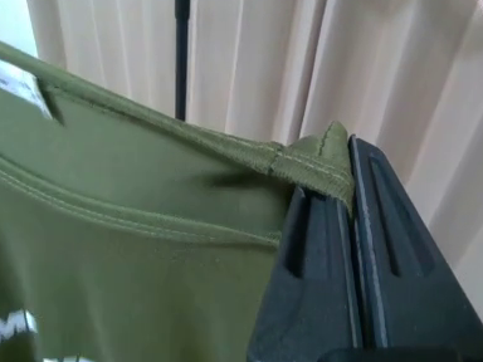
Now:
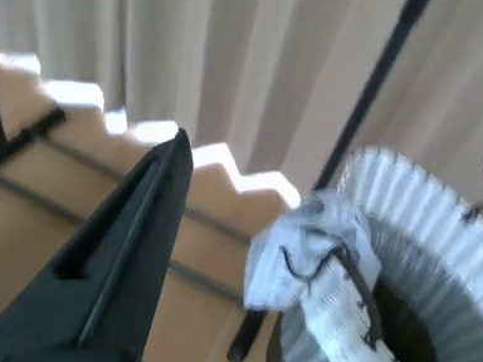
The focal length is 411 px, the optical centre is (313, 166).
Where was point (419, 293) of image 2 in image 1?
out of view
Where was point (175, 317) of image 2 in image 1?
out of view
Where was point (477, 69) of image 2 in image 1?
out of view
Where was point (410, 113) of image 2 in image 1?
out of view
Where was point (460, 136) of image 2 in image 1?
out of view
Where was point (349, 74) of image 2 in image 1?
out of view
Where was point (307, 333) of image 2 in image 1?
out of view
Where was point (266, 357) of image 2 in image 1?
out of view
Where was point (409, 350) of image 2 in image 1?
out of view
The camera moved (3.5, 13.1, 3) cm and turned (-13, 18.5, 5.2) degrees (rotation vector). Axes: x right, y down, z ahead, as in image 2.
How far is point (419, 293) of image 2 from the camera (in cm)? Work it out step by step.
Match in image 1: out of view, so can't triangulate
Estimated depth ≈ 83.9 cm
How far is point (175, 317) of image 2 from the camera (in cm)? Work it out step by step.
Match in image 1: out of view, so can't triangulate
Estimated depth ≈ 82.9 cm
